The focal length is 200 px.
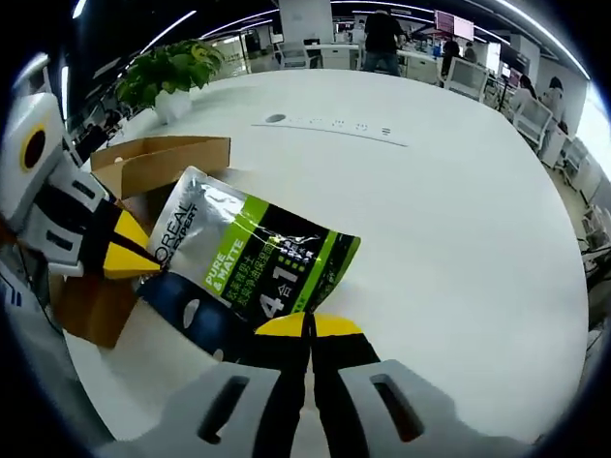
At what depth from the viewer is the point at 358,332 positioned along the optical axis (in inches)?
3.17

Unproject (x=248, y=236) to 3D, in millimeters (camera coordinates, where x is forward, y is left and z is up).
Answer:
(140, 40, -6)

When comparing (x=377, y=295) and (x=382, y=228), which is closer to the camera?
(x=377, y=295)

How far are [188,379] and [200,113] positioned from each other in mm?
644

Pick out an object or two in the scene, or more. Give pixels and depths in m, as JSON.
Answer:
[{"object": "potted plant", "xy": [171, 77], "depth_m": 0.375}, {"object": "white table", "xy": [451, 228], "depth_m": 0.175}, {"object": "small round port", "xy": [276, 118], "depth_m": 0.362}]

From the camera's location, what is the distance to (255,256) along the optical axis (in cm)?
13.7

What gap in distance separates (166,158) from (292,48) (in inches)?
131.37

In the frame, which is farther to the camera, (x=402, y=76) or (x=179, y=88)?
(x=402, y=76)

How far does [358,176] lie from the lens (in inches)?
9.14

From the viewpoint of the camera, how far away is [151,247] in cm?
12.5

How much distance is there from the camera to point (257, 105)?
1.438 feet

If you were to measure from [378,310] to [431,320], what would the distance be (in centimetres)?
4.7

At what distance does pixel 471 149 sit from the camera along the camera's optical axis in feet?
0.849

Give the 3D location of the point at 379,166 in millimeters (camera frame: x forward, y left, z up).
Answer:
(241, -94, 81)

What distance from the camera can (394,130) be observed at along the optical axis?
0.978 feet

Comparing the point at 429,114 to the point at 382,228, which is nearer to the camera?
the point at 382,228

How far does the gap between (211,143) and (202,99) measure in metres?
0.677

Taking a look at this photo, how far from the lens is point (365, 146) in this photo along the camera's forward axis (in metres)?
0.271
